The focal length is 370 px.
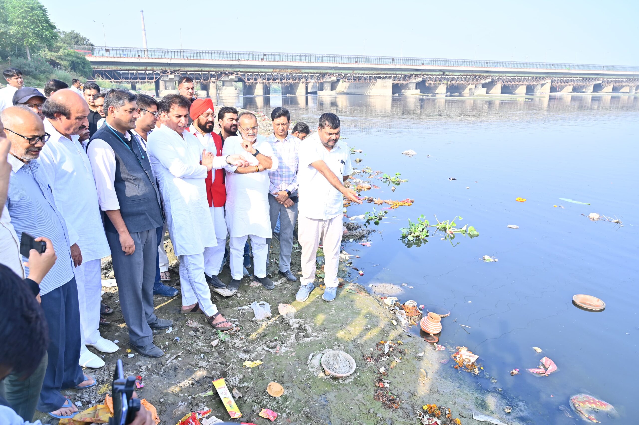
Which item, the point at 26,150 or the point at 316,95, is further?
the point at 316,95

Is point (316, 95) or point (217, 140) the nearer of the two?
point (217, 140)

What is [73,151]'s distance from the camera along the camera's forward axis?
2.65 metres

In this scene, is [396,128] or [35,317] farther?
[396,128]

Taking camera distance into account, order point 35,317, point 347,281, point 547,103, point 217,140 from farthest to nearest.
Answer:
point 547,103 → point 347,281 → point 217,140 → point 35,317

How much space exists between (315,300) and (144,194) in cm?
214

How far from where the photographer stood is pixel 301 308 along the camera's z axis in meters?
4.06

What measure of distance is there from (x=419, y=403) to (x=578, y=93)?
279 feet

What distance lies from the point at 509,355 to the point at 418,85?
65.2m

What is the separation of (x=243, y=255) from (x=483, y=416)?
10.1ft

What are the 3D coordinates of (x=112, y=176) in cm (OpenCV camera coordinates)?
(-158, -27, 285)

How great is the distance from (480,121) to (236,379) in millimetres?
24952

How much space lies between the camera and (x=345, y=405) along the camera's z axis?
2861 millimetres

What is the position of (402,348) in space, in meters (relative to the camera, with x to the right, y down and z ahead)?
(0.81, 1.31, 3.63)

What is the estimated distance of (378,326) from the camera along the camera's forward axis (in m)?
3.86

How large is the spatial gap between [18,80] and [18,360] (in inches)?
258

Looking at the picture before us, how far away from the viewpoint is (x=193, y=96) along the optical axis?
571 centimetres

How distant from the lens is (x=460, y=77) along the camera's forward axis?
61.2 m

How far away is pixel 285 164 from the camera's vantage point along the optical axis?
459 centimetres

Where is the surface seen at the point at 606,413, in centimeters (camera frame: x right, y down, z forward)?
(243, 170, 316)

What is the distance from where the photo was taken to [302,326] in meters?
3.72

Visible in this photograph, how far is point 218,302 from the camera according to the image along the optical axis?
408 cm

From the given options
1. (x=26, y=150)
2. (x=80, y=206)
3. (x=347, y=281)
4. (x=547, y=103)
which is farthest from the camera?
(x=547, y=103)
